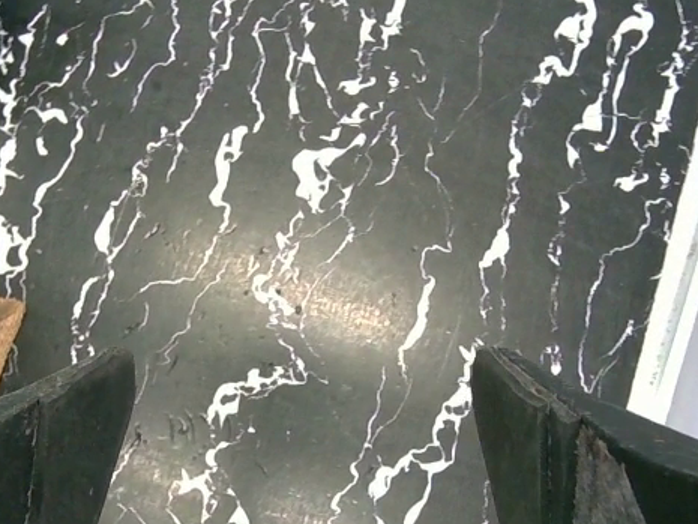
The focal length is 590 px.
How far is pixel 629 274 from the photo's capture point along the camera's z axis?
386mm

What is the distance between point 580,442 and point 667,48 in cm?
40.0

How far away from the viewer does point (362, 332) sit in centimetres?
36.3

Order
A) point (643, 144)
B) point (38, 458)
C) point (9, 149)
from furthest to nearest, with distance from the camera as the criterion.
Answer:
point (643, 144), point (9, 149), point (38, 458)

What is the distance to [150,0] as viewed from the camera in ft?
1.22

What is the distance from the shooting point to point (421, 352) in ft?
1.20

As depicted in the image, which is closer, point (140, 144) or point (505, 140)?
point (140, 144)

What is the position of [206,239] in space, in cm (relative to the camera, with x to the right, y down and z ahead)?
(-8.7, -1.3, 35.8)

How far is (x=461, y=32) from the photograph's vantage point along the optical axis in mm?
391

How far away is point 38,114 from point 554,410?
1.172ft

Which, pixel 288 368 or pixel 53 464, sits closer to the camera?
pixel 53 464

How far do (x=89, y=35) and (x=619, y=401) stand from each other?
15.91 inches

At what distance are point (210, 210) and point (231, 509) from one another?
0.590 feet

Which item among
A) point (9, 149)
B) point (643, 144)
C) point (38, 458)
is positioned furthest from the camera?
point (643, 144)

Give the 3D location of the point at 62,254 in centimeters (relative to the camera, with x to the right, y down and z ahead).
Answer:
(-17.1, -0.4, 34.7)

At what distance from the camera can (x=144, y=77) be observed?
0.36m

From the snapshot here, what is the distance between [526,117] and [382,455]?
23.4 centimetres

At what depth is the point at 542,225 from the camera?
15.07 inches

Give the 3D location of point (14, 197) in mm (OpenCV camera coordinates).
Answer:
(-200, -38, 348)

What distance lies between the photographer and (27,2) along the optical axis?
0.36m

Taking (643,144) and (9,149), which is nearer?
(9,149)

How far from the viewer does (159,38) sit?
369 mm

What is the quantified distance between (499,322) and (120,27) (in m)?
0.30
